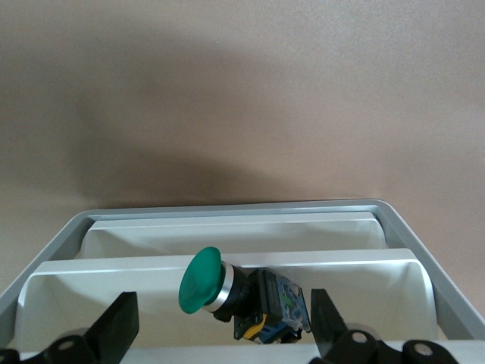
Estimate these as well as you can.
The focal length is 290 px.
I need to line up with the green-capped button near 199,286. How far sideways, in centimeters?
Left by 1.4 cm
